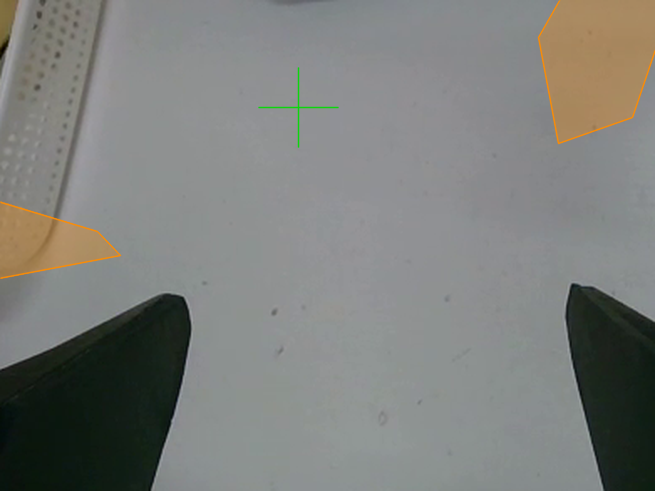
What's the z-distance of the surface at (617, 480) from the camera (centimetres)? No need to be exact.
Its depth is about 11 cm.

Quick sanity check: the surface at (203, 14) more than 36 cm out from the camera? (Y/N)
Y

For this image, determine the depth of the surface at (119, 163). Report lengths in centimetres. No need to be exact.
58 cm or so.

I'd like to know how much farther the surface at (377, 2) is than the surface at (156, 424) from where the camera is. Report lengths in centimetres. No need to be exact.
32 cm more distance.

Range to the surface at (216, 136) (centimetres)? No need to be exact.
Maybe 52 cm.

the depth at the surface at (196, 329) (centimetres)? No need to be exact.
50 cm from the camera.

